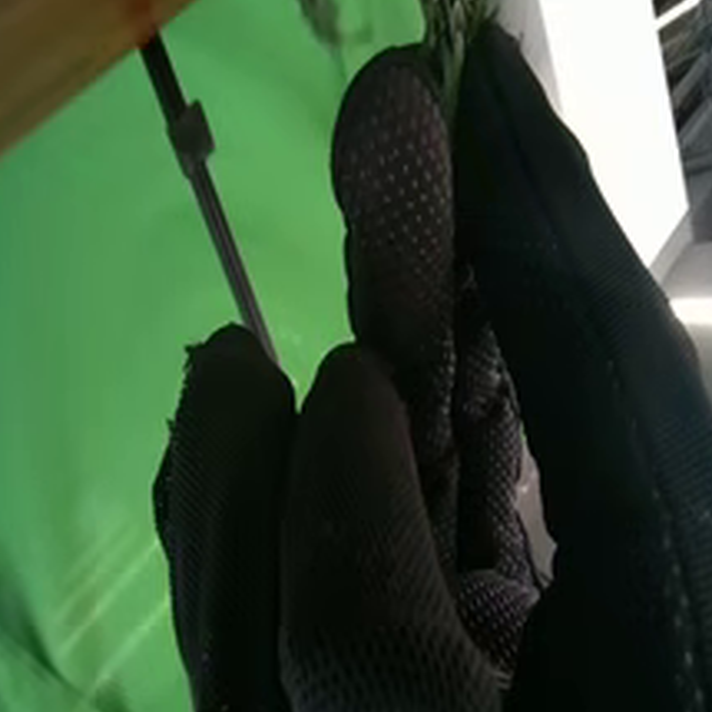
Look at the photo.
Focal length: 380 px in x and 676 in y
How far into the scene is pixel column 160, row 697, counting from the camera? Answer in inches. 46.2 inches
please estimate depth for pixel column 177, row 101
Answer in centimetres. 36.7 centimetres
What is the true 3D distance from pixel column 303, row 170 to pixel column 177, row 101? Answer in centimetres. 89.6 centimetres
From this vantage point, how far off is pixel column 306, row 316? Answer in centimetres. 125.6 centimetres
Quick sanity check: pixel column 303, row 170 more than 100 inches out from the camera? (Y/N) N
